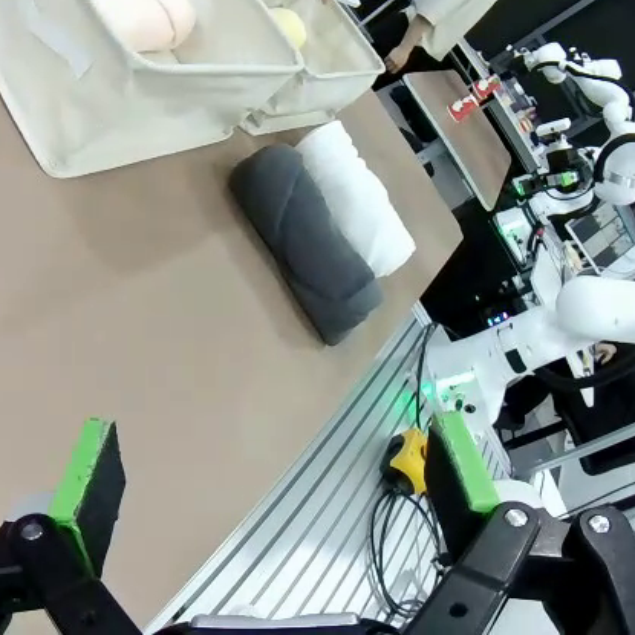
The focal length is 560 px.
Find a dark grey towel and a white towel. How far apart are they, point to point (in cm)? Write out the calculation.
Dark grey towel: at (309, 242), depth: about 56.5 cm
White towel: at (360, 196), depth: about 68.4 cm
Offset across the image: about 9.8 cm
Depth offset = 68.4 - 56.5 = 11.9 cm
Total distance = sqrt(offset across the image^2 + depth offset^2) = sqrt(9.8^2 + 11.9^2) = 15.4 cm
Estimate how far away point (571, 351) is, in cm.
91.2
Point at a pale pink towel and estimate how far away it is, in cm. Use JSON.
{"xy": [143, 16], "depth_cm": 52.2}
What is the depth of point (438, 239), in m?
1.005
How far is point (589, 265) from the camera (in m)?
2.449
